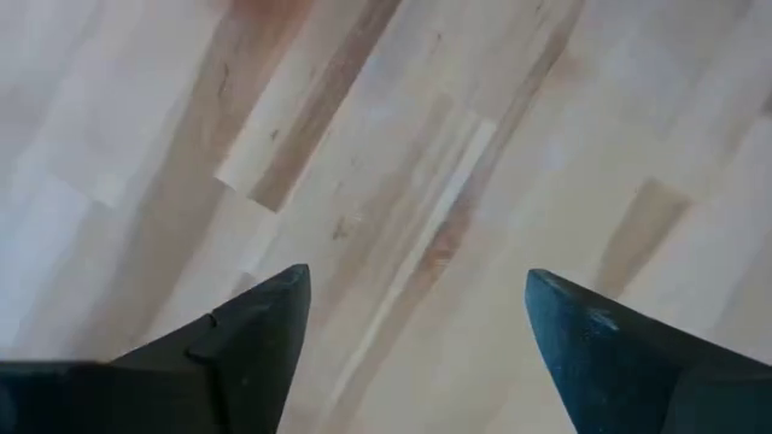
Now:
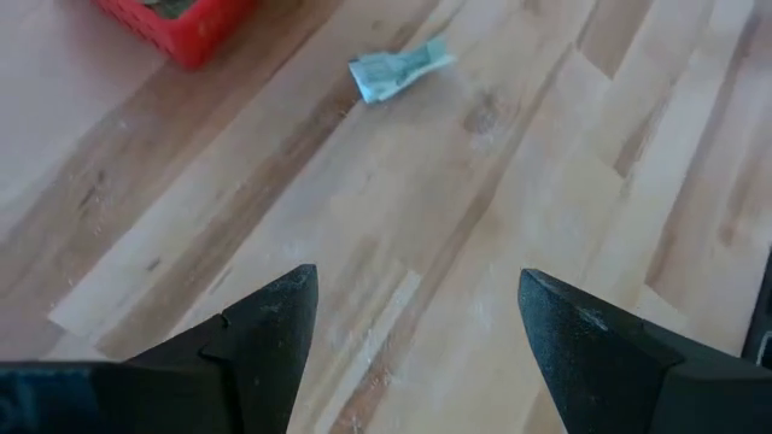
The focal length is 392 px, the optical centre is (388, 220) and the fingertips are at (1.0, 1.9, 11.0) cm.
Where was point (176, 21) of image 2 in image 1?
out of view
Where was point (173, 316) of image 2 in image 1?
[294, 172]
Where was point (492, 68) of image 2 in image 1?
out of view
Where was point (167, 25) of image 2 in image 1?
out of view
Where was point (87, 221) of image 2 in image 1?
[225, 107]
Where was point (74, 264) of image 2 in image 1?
[223, 140]
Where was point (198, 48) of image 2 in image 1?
out of view
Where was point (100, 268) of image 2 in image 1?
[240, 140]
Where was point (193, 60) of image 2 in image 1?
out of view
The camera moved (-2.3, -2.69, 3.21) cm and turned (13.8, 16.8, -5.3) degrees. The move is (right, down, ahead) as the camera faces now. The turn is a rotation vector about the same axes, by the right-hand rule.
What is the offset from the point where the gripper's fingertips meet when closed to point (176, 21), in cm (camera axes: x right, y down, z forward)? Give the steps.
Same point in image 1: out of view, so can't triangulate
Depth by eye ~ 16.7 cm
Right of the camera ~ -9.2 cm
Down from the camera ~ -8.6 cm
From the fingertips = (right, down, depth) - fingertips = (-9.2, -8.6, 16.7) - (1.0, 1.9, 11.0) = (-10.2, -10.5, 5.7) cm
If I closed now, would that point be between the fingertips? no
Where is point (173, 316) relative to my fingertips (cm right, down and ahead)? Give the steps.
Same point in image 1: (294, 172)
Lens distortion: small
Without the rotation = (294, 172) rotated by (-13.8, -16.8, 5.3) degrees = (160, 252)
Shift in y = 252 - 316 = -64 px
Pixels from centre = 252 - 220 = 32 px
Depth = (focal length * move down - pixels from centre * move ahead) / shift = (392 * (-2.69) - 32 * 3.21) / (-64) = (-1054.48 - 102.72) / (-64) = -1157.2 / (-64) = 18.1 cm
Right of the camera = (x - centre x) * depth / focal length = (173 - 388) * 18.1 / 392 = -9.9 cm
Down from the camera = (y - centre y) * depth / focal length = (316 - 220) * 18.1 / 392 = 4.4 cm
From the fingertips = (right, down, depth) - fingertips = (-9.9, 4.4, 18.1) - (1.0, 1.9, 11.0) = (-10.9, 2.5, 7.1) cm
If I closed now, would that point be between the fingertips? no
